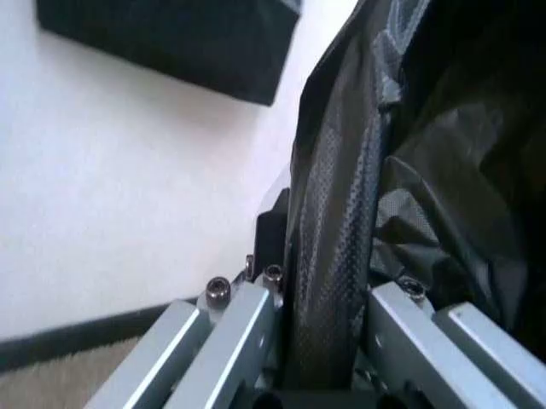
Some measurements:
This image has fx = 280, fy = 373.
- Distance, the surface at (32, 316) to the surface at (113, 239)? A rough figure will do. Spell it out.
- fourteen centimetres
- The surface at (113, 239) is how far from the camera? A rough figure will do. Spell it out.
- forty-four centimetres
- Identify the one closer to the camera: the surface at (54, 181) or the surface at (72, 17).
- the surface at (72, 17)
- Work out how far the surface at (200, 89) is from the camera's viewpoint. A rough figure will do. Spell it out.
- forty-two centimetres
